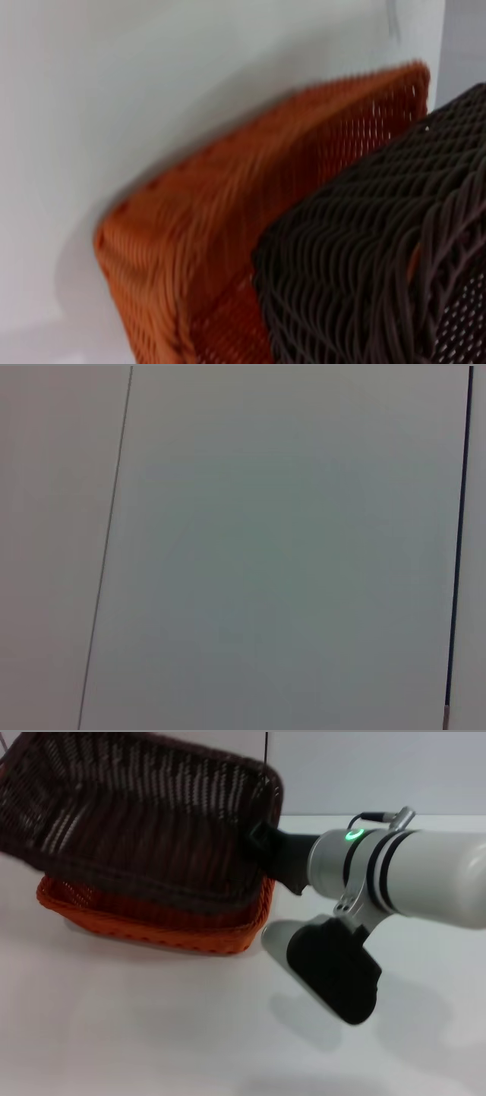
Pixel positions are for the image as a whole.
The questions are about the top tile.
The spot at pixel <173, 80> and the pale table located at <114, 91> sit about 4.2 cm from each other.
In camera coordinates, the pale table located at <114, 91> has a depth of 24.8 cm.
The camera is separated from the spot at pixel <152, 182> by 28.1 cm.
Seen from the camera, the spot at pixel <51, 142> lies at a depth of 22.9 cm.
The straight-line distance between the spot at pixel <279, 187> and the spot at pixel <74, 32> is 22.5 cm.
